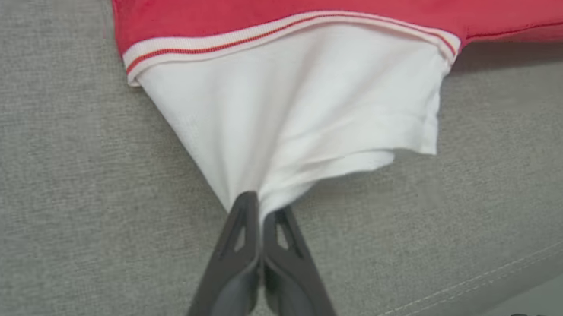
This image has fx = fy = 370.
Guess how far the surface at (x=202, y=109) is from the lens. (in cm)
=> 16.2 cm
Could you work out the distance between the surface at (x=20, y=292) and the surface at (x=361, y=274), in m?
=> 0.159 m
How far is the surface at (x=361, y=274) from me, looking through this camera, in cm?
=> 19.6 cm
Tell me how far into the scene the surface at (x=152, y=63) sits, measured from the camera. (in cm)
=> 17.3 cm
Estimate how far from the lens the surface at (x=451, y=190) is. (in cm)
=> 22.8 cm
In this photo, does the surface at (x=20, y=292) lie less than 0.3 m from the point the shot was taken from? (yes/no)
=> yes
